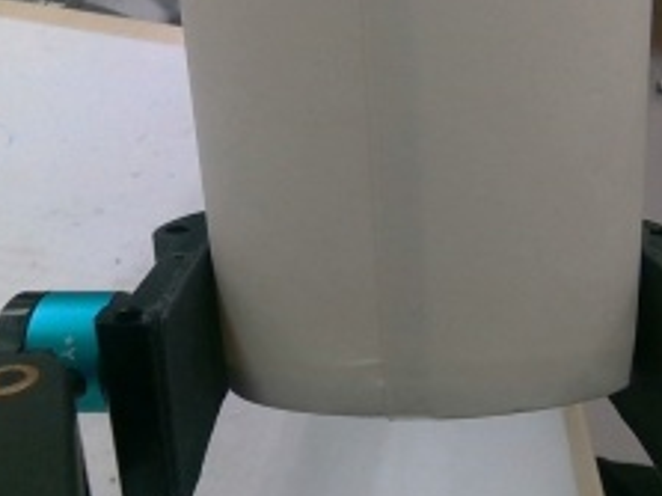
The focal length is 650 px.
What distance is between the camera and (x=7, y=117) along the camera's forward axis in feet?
1.34

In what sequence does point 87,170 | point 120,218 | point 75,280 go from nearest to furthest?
point 75,280 → point 120,218 → point 87,170

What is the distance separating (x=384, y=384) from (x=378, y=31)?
1.40 inches

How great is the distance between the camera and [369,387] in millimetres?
68

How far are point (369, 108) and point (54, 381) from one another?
0.04 meters

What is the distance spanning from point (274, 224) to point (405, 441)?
182 millimetres

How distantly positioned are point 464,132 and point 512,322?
0.066ft

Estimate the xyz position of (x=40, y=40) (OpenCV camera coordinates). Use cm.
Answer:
(-23.7, -17.0, 53.3)

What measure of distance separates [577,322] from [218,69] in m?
0.05

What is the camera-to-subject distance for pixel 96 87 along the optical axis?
46.6cm

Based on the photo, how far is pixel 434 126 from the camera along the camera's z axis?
6.1cm

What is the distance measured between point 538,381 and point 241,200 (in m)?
0.04

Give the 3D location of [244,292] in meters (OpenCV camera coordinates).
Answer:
(-0.010, 0.005, 0.074)

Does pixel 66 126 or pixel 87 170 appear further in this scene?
pixel 66 126

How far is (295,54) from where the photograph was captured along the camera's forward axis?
0.06m

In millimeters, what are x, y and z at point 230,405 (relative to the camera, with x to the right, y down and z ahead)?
(-37, 57, 236)

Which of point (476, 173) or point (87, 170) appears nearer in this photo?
point (476, 173)

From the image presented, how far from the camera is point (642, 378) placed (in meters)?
0.08

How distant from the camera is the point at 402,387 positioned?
0.221ft

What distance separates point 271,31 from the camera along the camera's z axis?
63mm

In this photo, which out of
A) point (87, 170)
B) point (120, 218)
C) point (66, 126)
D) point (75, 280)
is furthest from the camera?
point (66, 126)

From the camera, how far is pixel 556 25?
6.0 cm

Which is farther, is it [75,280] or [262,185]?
[75,280]
